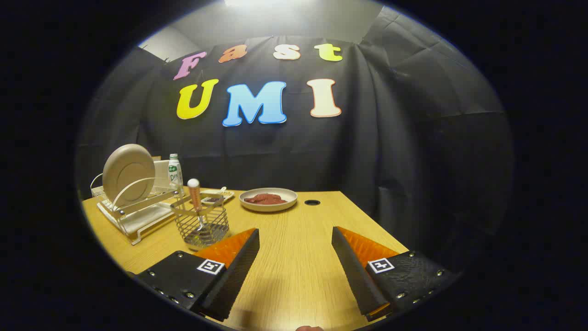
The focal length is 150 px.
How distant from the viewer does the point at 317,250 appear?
8.61 inches

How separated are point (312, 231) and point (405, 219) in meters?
0.550

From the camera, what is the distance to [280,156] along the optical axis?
29.18 inches

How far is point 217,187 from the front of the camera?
728 millimetres

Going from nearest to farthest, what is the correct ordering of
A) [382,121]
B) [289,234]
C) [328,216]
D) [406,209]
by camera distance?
[289,234] → [328,216] → [406,209] → [382,121]

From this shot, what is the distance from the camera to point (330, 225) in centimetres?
33.0

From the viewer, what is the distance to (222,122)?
702 millimetres

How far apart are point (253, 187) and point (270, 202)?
32.1 cm

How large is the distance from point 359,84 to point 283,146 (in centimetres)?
62.4

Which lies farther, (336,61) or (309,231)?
(336,61)

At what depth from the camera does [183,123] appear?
2.200 feet

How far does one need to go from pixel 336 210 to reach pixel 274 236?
22.5 cm

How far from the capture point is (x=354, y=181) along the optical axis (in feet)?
2.442

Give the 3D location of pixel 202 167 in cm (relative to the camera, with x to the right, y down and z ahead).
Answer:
(-52.9, -2.5, 71.0)

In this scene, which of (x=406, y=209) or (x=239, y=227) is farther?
(x=406, y=209)

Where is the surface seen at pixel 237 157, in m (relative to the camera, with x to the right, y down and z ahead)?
(-0.315, -0.083, 0.729)

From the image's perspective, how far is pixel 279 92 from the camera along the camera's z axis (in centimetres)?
71.2
